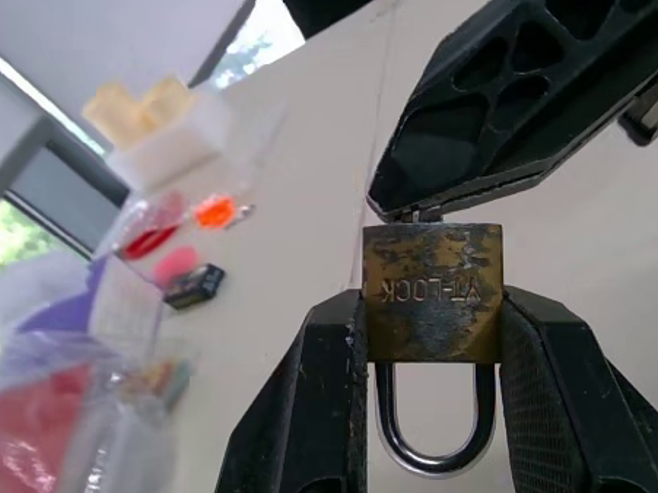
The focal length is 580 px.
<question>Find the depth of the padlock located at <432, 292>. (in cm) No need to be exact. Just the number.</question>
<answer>10</answer>
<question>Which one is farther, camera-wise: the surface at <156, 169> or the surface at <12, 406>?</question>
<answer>surface at <156, 169></answer>
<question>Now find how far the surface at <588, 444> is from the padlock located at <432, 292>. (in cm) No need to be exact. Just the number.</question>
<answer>4</answer>
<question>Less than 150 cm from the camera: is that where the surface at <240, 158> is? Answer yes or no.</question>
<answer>yes</answer>
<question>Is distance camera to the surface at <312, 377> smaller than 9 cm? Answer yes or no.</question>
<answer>yes</answer>
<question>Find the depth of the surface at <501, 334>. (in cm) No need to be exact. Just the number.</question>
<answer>9</answer>
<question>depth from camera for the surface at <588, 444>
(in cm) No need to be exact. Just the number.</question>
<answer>6</answer>
